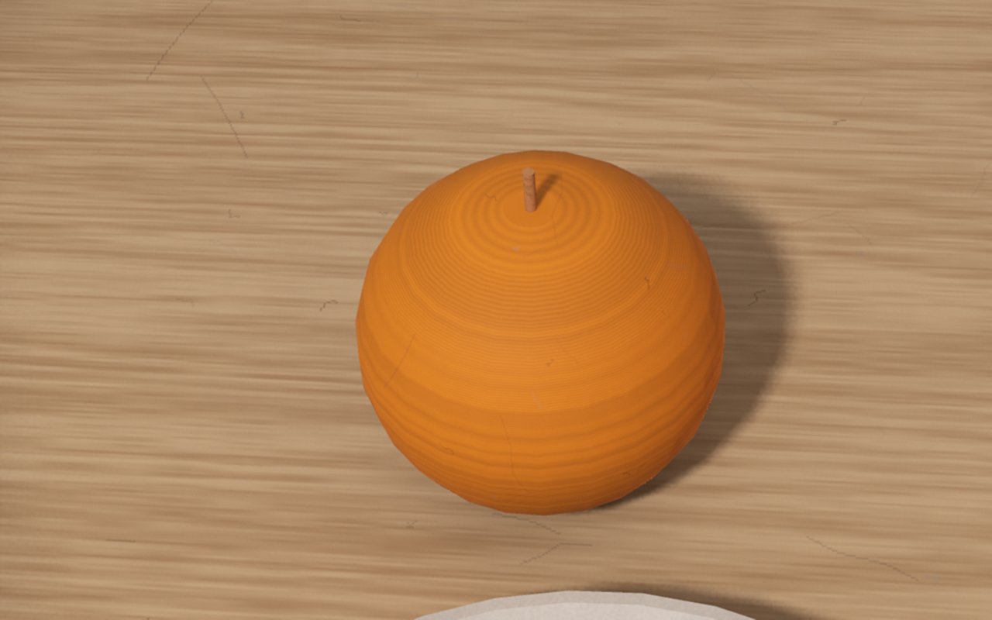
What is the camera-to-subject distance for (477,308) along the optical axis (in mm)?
502

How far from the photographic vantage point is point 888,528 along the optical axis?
541 millimetres

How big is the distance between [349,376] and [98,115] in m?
0.122

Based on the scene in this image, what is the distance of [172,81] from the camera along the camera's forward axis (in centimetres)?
66.4

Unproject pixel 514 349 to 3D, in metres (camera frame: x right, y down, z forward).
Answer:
(0.004, 0.008, 0.500)

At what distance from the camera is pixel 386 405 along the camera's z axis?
0.522 metres

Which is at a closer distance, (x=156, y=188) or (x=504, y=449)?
(x=504, y=449)

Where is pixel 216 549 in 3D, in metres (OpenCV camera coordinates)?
(-0.062, 0.053, 0.549)

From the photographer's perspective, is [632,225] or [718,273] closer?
[632,225]

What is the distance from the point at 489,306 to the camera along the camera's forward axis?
0.502 m

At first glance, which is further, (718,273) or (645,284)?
(718,273)

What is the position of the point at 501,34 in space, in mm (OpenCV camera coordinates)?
(1, -74, 669)

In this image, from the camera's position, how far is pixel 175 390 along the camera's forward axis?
1.916 feet

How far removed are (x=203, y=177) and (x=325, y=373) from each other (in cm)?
7.9

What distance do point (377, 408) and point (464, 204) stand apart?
4.8cm

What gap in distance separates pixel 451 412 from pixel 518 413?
0.014m

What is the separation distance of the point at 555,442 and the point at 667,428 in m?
0.026

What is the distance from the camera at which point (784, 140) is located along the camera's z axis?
2.072 ft

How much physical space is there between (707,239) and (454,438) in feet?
0.404

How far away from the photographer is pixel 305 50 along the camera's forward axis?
66.9cm

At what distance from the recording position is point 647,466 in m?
0.522
